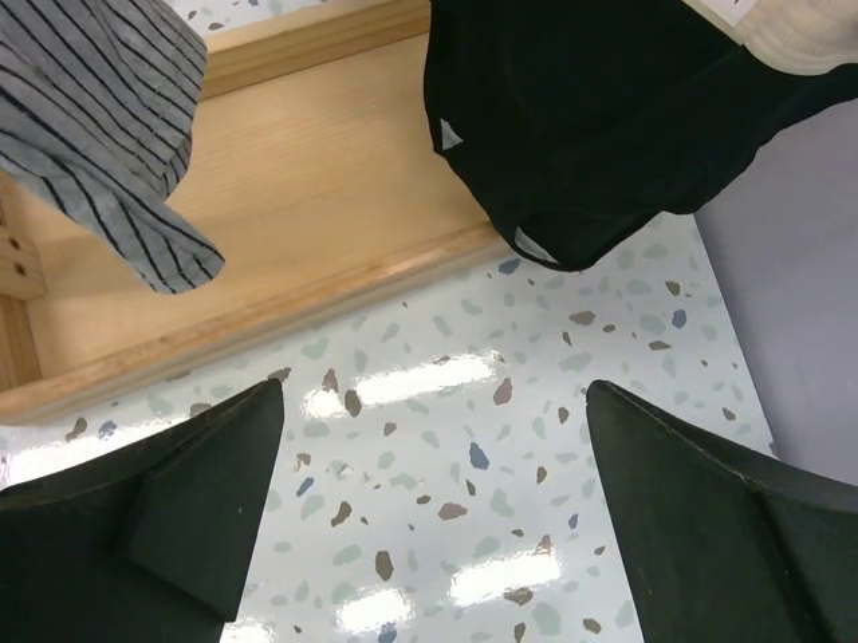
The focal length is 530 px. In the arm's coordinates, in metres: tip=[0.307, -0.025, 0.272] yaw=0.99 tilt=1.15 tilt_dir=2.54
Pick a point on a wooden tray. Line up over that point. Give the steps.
Wooden tray: pixel (323, 194)
Spot straight below the gripper: (427, 446)
Gap right in the picture: about -0.086 m
Gap up in the picture: about 0.203 m
Picture right, in the arm's axes = (cos(yaw), sin(yaw)) = (cos(0.99), sin(0.99)) = (0.549, 0.836)
Picture up, in the arm's axes = (-sin(yaw), cos(yaw)) = (-0.836, 0.549)
Move = gap right * picture right + gap up * picture up = -0.086 * (0.549, 0.836) + 0.203 * (-0.836, 0.549) = (-0.217, 0.040) m
Goal = tip + move = (0.307, -0.025) + (-0.217, 0.040) = (0.090, 0.015) m
Distance to move = sqrt((-0.217)^2 + 0.040^2) = 0.221 m
Lined up before moving (within 0.02 m)? 0.221 >= 0.02, so no
